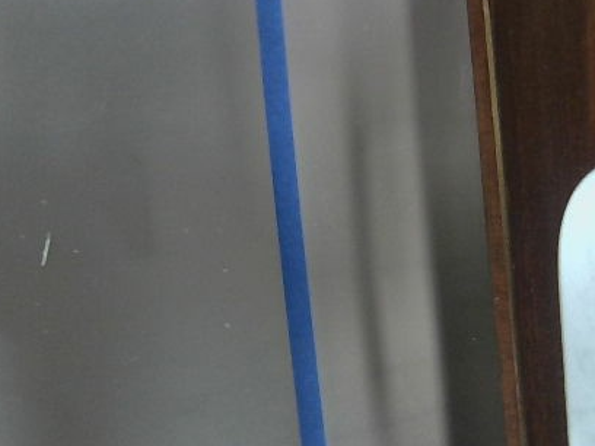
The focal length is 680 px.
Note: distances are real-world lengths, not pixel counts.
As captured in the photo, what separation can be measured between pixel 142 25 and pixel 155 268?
8.4cm

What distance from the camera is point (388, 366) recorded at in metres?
0.270

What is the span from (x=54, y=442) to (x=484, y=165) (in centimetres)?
19.2

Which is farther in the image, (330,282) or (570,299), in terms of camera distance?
(330,282)

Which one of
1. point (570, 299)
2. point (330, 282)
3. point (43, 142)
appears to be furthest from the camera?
point (330, 282)

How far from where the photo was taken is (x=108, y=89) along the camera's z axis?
0.234 metres

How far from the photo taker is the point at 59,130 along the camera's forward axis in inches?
8.99

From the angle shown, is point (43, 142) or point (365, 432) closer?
point (43, 142)

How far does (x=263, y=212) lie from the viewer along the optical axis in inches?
9.93

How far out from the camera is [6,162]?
0.223m

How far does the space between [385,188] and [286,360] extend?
0.256 feet

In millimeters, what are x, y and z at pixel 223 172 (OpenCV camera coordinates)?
(-26, -18, 247)

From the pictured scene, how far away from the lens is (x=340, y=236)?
0.263 meters

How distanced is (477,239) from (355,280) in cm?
5.9

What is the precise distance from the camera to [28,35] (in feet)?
0.739

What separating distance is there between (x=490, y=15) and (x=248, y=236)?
130mm

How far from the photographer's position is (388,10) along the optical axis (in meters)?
0.269

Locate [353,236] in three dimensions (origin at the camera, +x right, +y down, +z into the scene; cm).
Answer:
(2.2, 0.5, 26.4)

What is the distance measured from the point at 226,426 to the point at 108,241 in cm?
7.9

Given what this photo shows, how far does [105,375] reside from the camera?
23.4 cm

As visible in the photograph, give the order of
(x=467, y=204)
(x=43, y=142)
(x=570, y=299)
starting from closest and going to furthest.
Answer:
(x=570, y=299) < (x=43, y=142) < (x=467, y=204)

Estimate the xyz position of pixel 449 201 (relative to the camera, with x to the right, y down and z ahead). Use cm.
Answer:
(6.4, -0.9, 27.9)
